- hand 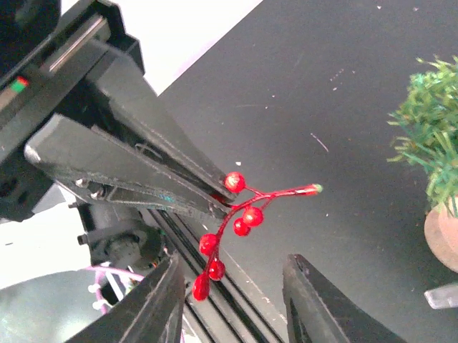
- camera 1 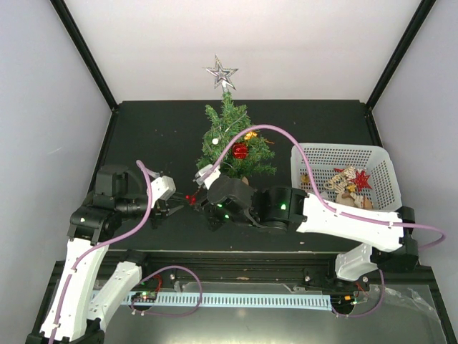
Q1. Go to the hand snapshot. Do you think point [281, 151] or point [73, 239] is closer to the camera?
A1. Point [73, 239]

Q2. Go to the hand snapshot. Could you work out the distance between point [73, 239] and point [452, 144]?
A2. 33.1 cm

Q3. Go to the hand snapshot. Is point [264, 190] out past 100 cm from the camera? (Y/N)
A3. N

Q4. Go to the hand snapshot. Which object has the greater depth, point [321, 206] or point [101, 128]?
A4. Point [321, 206]

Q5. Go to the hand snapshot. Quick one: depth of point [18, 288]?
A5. 49.0 cm

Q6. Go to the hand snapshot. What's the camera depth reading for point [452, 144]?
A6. 14.7 cm

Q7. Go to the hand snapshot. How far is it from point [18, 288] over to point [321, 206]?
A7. 53.4 cm

